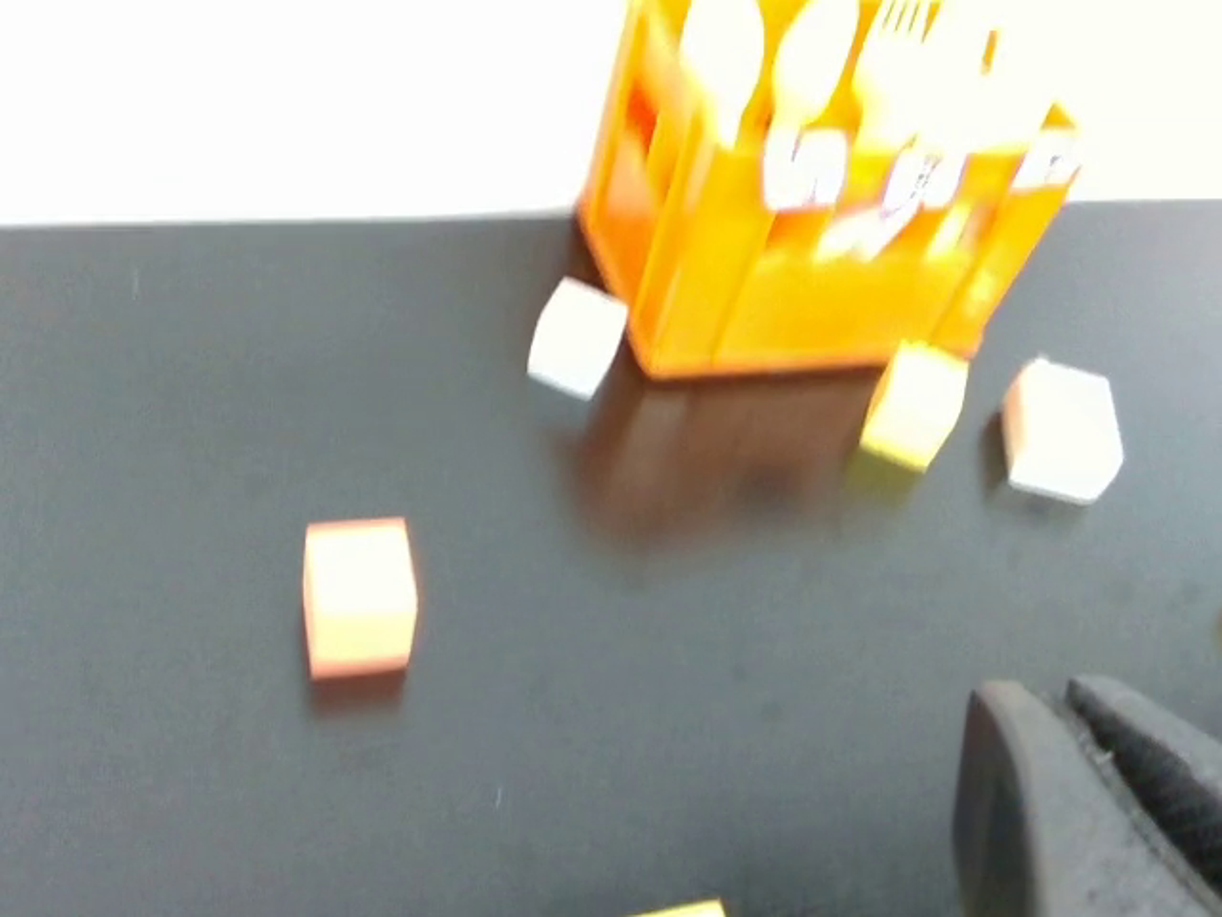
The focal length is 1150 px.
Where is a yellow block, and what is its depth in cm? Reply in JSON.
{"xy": [919, 396], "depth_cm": 55.5}
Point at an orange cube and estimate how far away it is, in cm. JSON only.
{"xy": [358, 581], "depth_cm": 41.8}
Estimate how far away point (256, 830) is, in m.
0.391
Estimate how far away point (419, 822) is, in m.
0.404
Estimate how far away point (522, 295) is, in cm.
60.4
